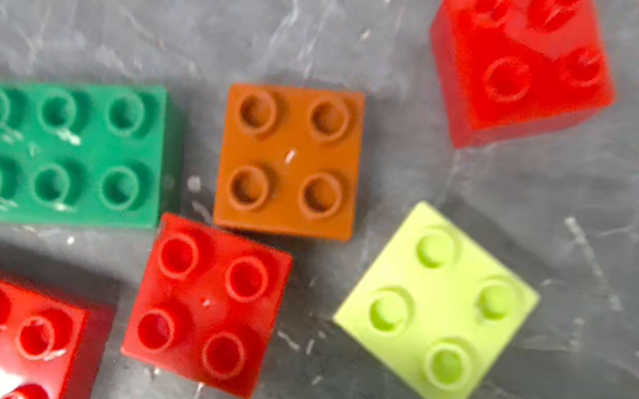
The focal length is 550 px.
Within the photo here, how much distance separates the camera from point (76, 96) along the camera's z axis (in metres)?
0.125

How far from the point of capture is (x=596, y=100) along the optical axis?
0.127m

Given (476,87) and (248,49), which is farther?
(248,49)

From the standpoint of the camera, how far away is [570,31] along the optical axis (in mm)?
130

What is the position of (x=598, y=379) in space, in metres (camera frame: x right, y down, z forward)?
(0.066, 0.041, 0.138)

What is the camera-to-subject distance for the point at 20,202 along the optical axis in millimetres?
125

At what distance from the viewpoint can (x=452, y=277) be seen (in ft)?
0.401

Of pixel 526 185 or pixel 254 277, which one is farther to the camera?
pixel 526 185

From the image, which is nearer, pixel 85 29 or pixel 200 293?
pixel 200 293

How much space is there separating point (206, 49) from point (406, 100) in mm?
55

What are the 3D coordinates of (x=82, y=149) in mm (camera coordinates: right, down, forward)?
(-57, -11, 127)

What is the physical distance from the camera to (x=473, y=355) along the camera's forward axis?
0.392 feet

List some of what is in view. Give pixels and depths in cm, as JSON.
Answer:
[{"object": "small red brick", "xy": [209, 305], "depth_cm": 12.1}]

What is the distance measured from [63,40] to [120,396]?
3.62 inches

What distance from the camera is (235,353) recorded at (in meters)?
0.119

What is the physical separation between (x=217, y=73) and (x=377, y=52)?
0.043m

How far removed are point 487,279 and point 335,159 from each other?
41 mm

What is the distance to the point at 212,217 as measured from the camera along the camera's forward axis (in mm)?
143
